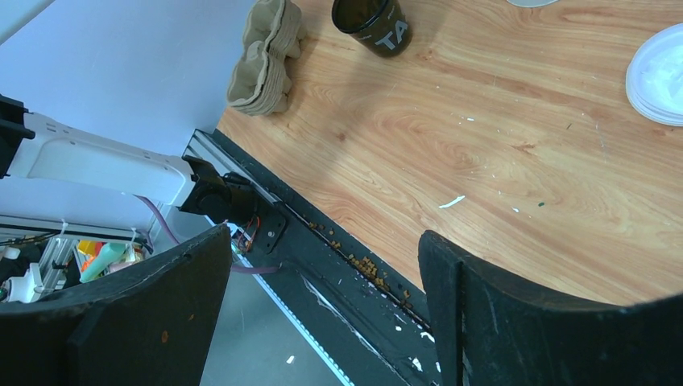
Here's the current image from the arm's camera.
What is the distance between the camera and point 494,189, in cm? Digits only.
Answer:
39.4
Give me the difference in range between point 346,296 and point 199,271, the first being farther. [cm] Digits only.
Answer:
36.3
Please tell me the depth of point 262,59 as seen from the camera. [cm] Digits only.
Answer:
59.3
Taking depth into account, what's the distance between point 519,50 and point 199,271, in cm? Digits only.
Answer:
44.3
From the camera, how far is point 131,119, in cm? Digits only.
Answer:
72.0
